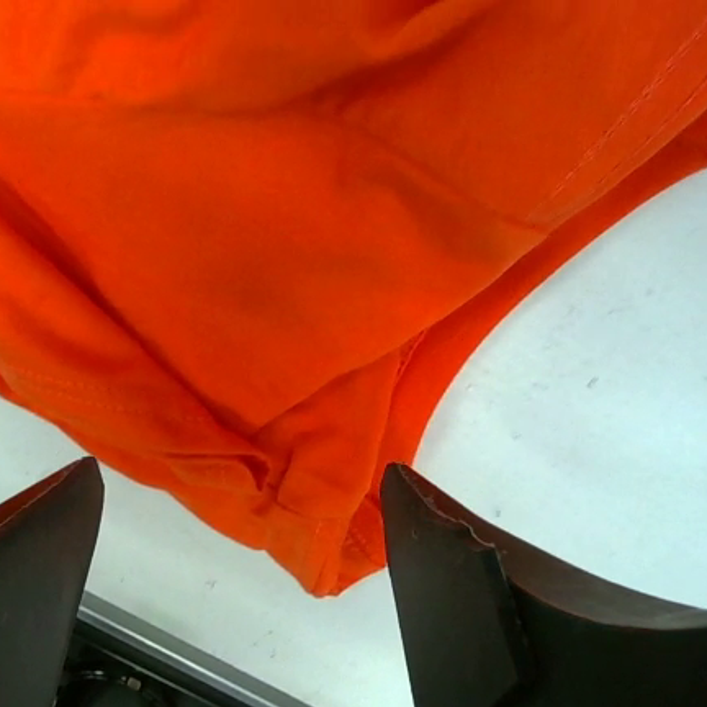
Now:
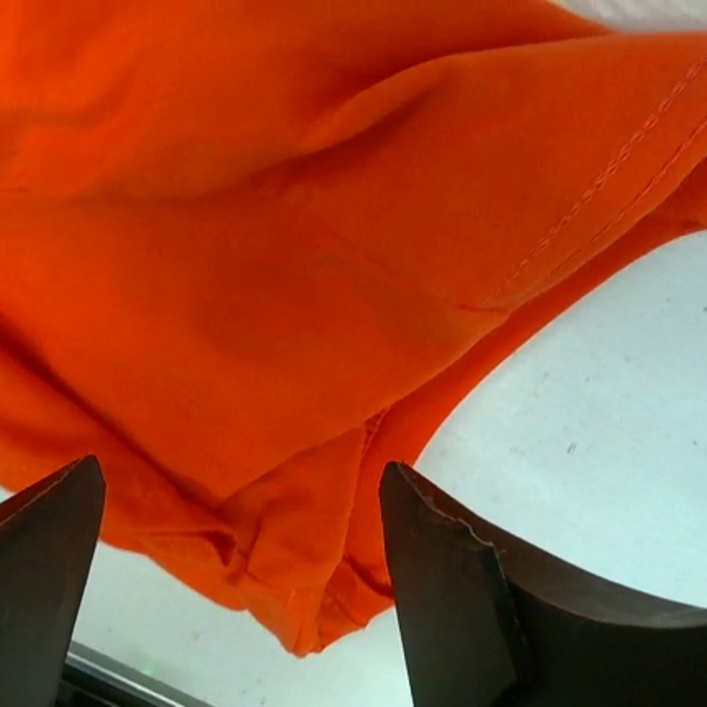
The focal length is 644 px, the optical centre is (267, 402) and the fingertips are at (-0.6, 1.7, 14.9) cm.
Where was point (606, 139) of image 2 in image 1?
[656, 48]
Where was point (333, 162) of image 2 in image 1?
[394, 77]
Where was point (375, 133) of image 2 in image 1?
[442, 44]
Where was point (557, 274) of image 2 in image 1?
[598, 188]
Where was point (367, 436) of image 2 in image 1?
[400, 364]
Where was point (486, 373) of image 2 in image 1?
[517, 302]
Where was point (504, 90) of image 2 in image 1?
[566, 2]
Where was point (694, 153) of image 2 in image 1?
out of view
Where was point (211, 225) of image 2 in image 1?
[275, 132]
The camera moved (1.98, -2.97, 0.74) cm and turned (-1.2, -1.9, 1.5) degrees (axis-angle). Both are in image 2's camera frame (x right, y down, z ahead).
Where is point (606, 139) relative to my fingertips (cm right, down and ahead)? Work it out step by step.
In image 1: (656, 48)
Lens distortion: small
Without the rotation = (656, 48) rotated by (1.2, 1.9, -1.5) degrees = (681, 12)
Shift in y = 12 - 139 = -127 px
Pixels from centre = 12 - 402 = -390 px
Depth = (focal length · move down - pixels from centre · move ahead) / shift = (644 · (-2.97) - (-390) · 0.74) / (-127) = (-1912.68 - (-288.6)) / (-127) = -1624.08 / (-127) = 12.8 cm
Right of the camera = (x - centre x) · depth / focal length = (606 - 267) · 12.8 / 644 = 6.7 cm
Down from the camera = (y - centre y) · depth / focal length = (139 - 402) · 12.8 / 644 = -5.2 cm
From the fingertips = (right, down, depth) - fingertips = (6.7, -5.2, 12.8) - (-0.6, 1.7, 14.9) = (7.3, -6.9, -2.1) cm
Between the fingers? no
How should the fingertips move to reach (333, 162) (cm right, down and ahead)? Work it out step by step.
In image 1: (394, 77)
Lens distortion: small
Without the rotation = (394, 77) rotated by (1.2, 1.9, -1.5) degrees = (409, 54)
Shift in y = 54 - 162 = -108 px
Pixels from centre = 54 - 402 = -348 px
Depth = (focal length · move down - pixels from centre · move ahead) / shift = (644 · (-2.97) - (-348) · 0.74) / (-108) = (-1912.68 - (-257.52)) / (-108) = -1655.16 / (-108) = 15.3 cm
Right of the camera = (x - centre x) · depth / focal length = (333 - 267) · 15.3 / 644 = 1.6 cm
Down from the camera = (y - centre y) · depth / focal length = (162 - 402) · 15.3 / 644 = -5.7 cm
From the fingertips = (right, down, depth) - fingertips = (1.6, -5.7, 15.3) - (-0.6, 1.7, 14.9) = (2.2, -7.4, 0.4) cm
Between the fingers? no
